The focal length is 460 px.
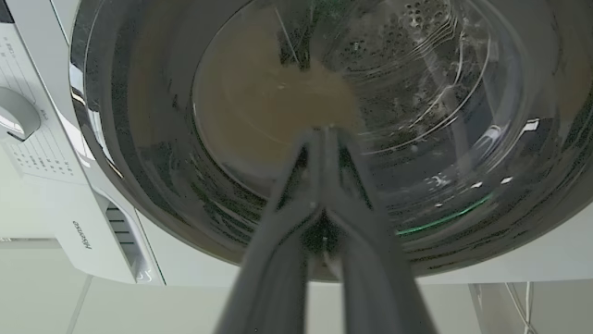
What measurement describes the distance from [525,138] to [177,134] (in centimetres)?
32.7

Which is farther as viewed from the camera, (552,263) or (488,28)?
(552,263)

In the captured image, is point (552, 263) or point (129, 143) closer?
point (129, 143)

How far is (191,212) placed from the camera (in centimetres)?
47.9

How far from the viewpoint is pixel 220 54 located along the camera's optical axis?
38.5cm

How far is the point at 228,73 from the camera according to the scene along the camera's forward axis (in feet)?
1.364

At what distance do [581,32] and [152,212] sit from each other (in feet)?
1.342

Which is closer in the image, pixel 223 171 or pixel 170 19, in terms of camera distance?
pixel 170 19

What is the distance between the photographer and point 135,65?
0.350 meters

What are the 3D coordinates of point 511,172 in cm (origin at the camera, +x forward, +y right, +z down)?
(44.9, 21.6, 0.6)

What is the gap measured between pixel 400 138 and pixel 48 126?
0.368m

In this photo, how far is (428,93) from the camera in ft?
1.514

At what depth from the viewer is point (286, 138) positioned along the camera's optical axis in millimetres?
486

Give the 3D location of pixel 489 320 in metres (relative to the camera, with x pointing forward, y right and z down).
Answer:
(1.382, 0.580, 0.461)

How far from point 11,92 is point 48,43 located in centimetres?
8.2

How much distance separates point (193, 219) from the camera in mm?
485

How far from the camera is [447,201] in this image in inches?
19.84

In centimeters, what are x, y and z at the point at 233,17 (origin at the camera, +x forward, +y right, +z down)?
(33.9, -4.9, -11.5)

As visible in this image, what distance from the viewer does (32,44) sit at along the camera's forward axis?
0.402 m

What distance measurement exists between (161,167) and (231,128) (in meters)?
0.078

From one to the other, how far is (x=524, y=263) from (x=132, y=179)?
1.549 ft
